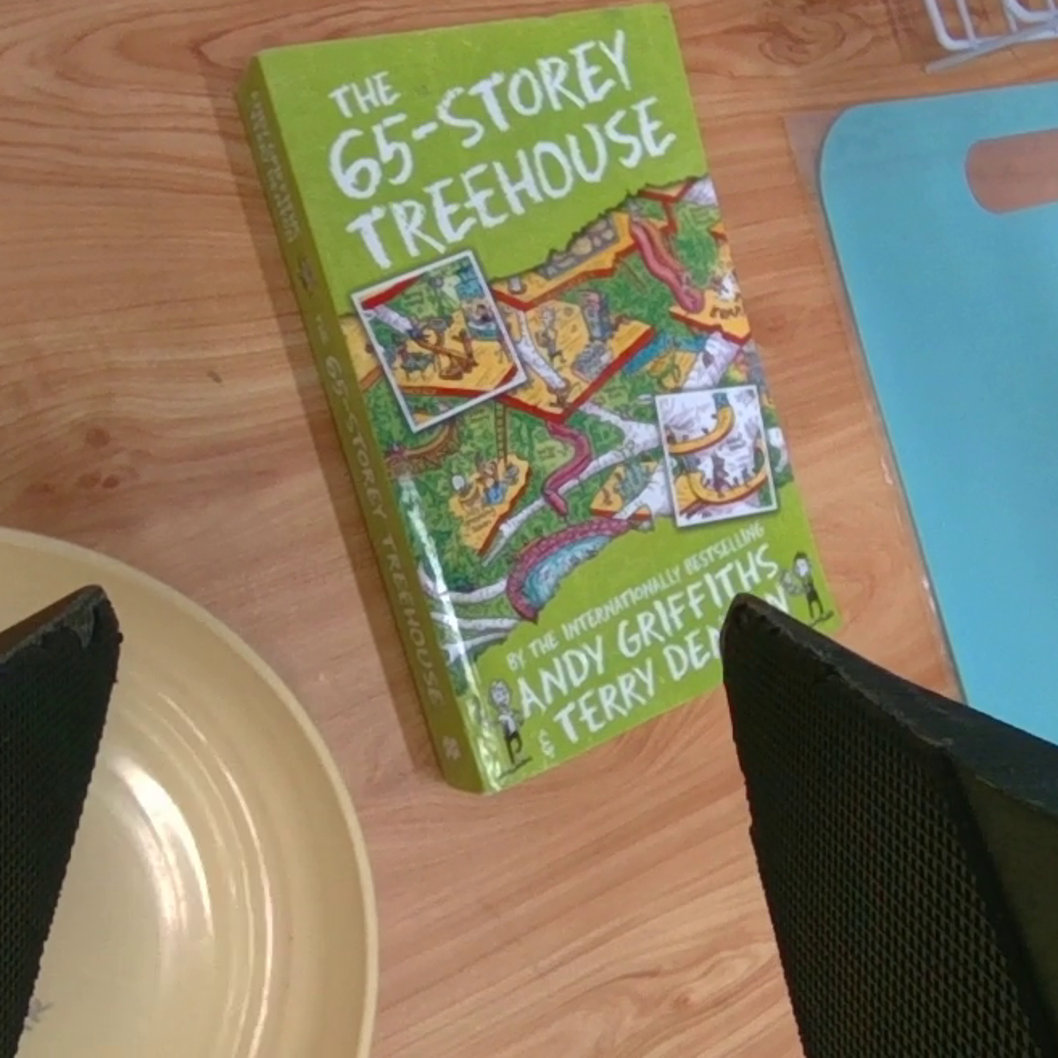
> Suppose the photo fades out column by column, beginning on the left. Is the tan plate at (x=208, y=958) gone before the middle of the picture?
Yes
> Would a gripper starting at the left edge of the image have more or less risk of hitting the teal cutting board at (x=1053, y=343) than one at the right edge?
Less
